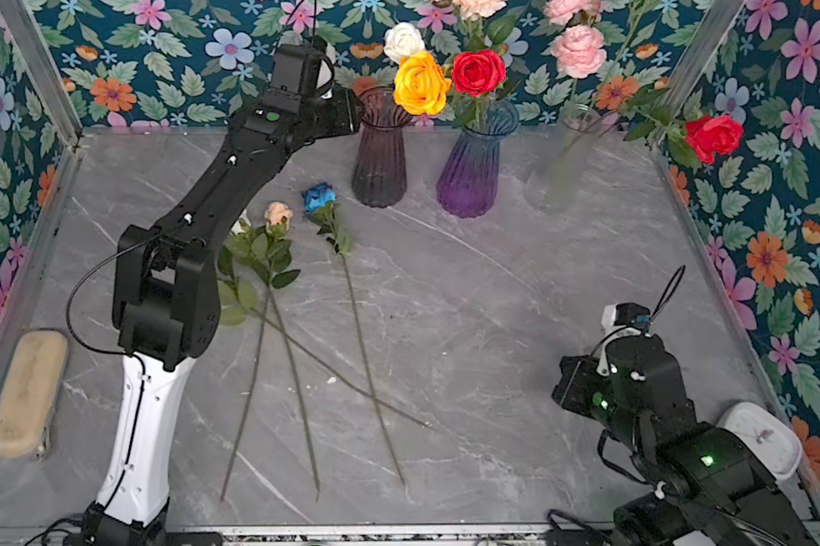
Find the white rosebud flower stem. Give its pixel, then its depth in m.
(402, 39), 0.745 m
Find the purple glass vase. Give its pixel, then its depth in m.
(469, 180), 1.020 m
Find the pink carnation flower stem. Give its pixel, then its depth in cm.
(579, 44), 87.4 cm
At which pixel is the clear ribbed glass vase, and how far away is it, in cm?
(567, 165), 102.7 cm
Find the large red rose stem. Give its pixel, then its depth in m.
(479, 73), 0.694 m
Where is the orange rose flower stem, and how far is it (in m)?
(422, 86), 0.700 m
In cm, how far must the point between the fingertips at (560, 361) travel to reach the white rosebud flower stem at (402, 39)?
48.0
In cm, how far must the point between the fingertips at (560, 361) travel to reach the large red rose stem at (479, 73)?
41.4
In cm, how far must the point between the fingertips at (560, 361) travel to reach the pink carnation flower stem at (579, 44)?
44.6
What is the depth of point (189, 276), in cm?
57.0
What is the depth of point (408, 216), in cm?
109.5
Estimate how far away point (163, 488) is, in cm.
67.3
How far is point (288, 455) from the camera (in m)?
0.84
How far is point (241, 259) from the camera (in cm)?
101.5
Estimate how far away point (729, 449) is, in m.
0.57
